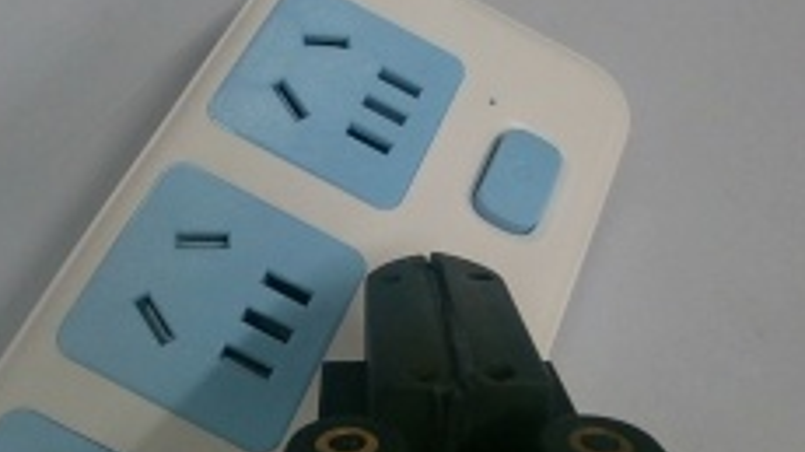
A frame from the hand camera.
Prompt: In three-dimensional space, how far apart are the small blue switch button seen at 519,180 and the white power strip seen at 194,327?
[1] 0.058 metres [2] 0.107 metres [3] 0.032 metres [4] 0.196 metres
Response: 1

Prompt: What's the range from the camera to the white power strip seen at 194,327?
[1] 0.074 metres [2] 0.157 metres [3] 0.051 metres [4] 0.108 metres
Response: 4

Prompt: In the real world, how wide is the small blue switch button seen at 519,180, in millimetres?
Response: 13 millimetres.

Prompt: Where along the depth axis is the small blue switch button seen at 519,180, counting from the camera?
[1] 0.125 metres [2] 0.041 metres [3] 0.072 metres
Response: 1

